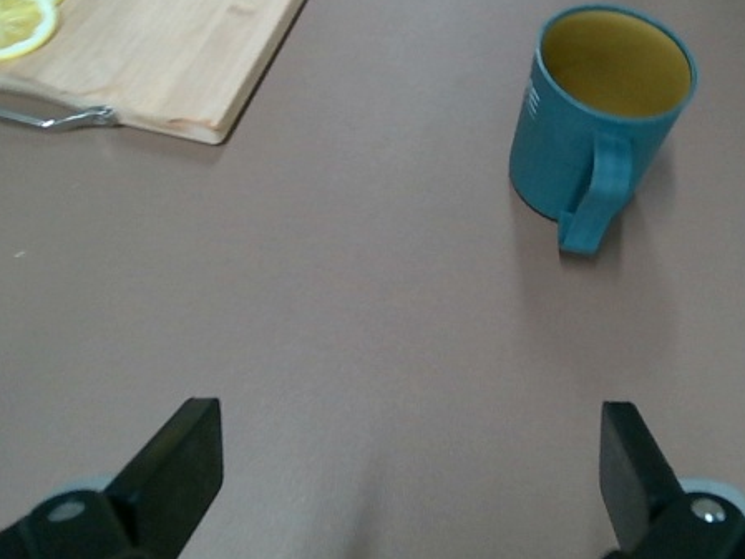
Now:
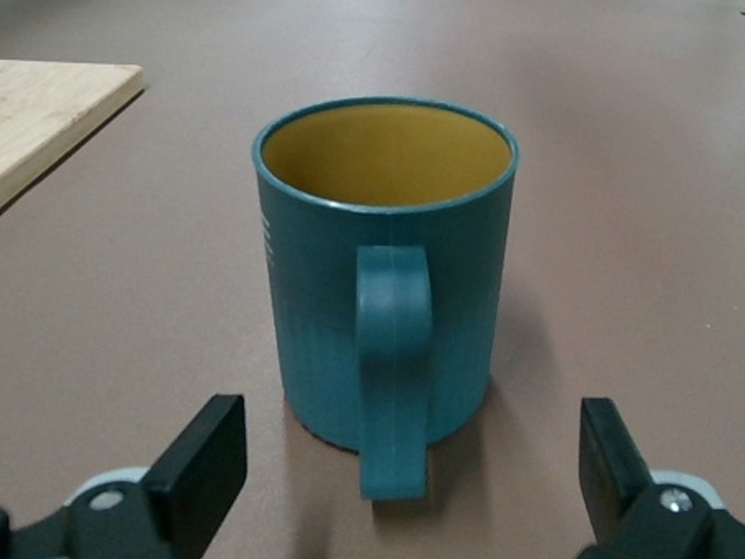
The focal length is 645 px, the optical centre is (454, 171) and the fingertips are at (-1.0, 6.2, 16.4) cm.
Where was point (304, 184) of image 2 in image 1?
[563, 79]
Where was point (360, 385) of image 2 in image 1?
[572, 194]
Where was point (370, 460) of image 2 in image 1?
[573, 231]
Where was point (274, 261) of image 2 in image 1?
[534, 118]
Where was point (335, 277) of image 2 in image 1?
[576, 144]
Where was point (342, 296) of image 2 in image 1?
[575, 151]
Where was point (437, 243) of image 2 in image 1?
[637, 138]
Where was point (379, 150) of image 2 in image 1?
[610, 56]
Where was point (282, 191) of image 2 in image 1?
[552, 87]
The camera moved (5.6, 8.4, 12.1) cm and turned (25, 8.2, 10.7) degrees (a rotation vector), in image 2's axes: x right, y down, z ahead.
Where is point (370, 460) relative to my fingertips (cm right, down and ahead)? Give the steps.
Same point in image 1: (573, 231)
Lens distortion: small
Corrected for the turn = (573, 231) rotated by (-25, -8.2, -10.7) degrees = (527, 523)
Shift in x = 527 - 370 = 157 px
Pixels from centre = 527 - 454 = 73 px
Depth = (focal length * move right - pixels from centre * move ahead) / shift = (645 * 5.6 - 73 * 12.1) / 157 = (3612 - 883.3) / 157 = 2728.7 / 157 = 17.4 cm
Right of the camera = (x - centre x) * depth / focal length = (370 - 454) * 17.4 / 645 = -2.3 cm
Down from the camera = (y - centre y) * depth / focal length = (460 - 171) * 17.4 / 645 = 7.8 cm
From the fingertips = (right, down, depth) - fingertips = (-2.3, 7.8, 17.4) - (-1.0, 6.2, 16.4) = (-1.3, 1.6, 1.0) cm
Would closing now pinch that exact spot? maybe
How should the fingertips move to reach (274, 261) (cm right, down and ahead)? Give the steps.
Same point in image 1: (534, 118)
Lens distortion: small
Corrected for the turn = (534, 118) rotated by (-25, -8.2, -10.7) degrees = (458, 402)
Shift in x = 458 - 274 = 184 px
Pixels from centre = 458 - 454 = 4 px
Depth = (focal length * move right - pixels from centre * move ahead) / shift = (645 * 5.6 - 4 * 12.1) / 184 = (3612 - 48.4) / 184 = 3563.6 / 184 = 19.4 cm
Right of the camera = (x - centre x) * depth / focal length = (274 - 454) * 19.4 / 645 = -5.4 cm
Down from the camera = (y - centre y) * depth / focal length = (261 - 171) * 19.4 / 645 = 2.7 cm
From the fingertips = (right, down, depth) - fingertips = (-5.4, 2.7, 19.4) - (-1.0, 6.2, 16.4) = (-4.4, -3.5, 3.0) cm
Would closing now pinch that exact spot? no
